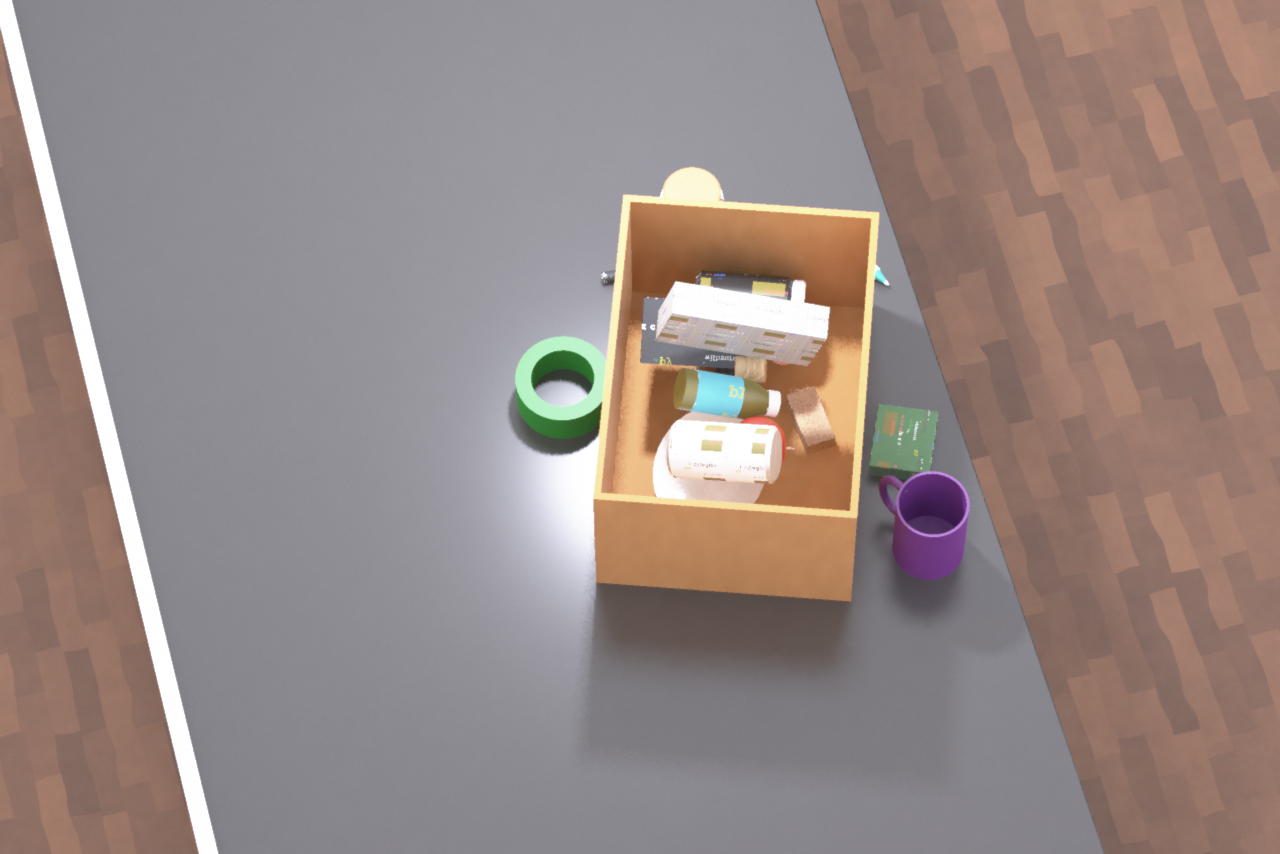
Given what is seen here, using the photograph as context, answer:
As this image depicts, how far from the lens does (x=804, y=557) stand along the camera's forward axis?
5302mm

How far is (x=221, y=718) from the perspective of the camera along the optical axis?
17.501ft

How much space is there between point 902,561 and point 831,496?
0.411 ft

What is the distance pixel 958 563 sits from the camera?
5410mm

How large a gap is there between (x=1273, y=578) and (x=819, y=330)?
1.120 m

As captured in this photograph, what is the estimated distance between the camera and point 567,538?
17.839 ft

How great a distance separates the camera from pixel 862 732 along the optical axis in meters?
5.319

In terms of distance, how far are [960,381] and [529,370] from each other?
0.985 m

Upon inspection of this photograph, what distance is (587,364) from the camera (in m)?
5.502

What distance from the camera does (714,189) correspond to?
5.534 metres

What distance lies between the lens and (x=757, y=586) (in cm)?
538.2

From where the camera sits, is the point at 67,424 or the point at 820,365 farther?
the point at 67,424

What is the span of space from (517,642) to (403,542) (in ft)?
0.619

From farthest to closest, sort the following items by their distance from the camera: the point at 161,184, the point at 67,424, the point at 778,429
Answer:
the point at 67,424
the point at 161,184
the point at 778,429

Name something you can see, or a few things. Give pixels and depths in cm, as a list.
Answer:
- cylinder (751, 368): 536.0 cm
- box (810, 420): 547.8 cm

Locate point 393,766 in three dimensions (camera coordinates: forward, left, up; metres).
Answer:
(5.304, 0.284, -0.391)

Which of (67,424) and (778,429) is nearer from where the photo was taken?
(778,429)

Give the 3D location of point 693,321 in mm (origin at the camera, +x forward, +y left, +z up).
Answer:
(5275, -61, 121)
